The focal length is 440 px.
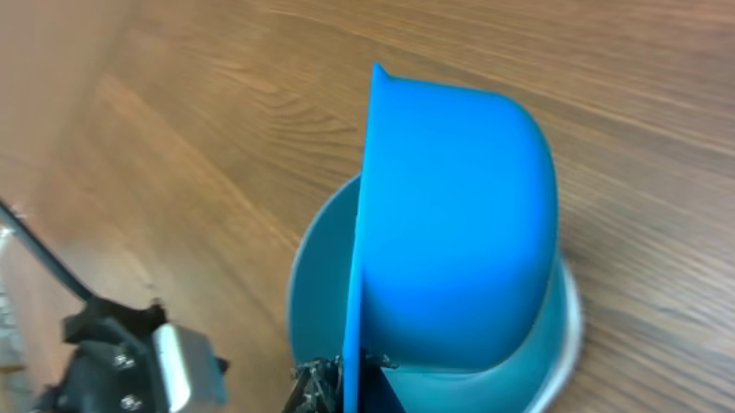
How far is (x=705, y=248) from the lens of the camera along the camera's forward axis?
263mm

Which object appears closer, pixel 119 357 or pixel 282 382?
pixel 119 357

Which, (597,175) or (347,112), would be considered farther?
(347,112)

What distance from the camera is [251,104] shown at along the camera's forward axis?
0.537 m

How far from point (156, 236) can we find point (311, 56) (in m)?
0.301

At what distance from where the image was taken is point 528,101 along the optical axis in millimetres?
351

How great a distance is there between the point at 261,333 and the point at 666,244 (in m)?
0.335

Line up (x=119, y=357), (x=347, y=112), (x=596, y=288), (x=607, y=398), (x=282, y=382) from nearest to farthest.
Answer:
(x=119, y=357) → (x=607, y=398) → (x=596, y=288) → (x=282, y=382) → (x=347, y=112)

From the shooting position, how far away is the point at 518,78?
361 millimetres

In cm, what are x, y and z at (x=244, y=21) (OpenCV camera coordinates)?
(-16.7, -25.2, 60.1)

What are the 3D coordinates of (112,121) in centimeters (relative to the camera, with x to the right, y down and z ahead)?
(-42.6, -14.1, 72.4)

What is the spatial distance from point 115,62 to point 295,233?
59.8 cm

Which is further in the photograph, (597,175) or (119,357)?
(597,175)

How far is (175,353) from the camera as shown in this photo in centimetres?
17.9

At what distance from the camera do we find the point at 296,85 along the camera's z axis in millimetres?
502

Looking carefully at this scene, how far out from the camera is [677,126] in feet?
0.956

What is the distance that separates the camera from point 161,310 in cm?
19.5

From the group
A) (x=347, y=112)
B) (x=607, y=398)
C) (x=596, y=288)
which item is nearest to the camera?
(x=607, y=398)

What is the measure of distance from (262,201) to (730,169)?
38.9 centimetres

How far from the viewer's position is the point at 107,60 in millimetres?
811

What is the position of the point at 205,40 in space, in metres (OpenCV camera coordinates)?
(-0.238, -0.243, 0.644)

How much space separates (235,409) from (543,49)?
0.416 m

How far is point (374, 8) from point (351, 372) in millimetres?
463
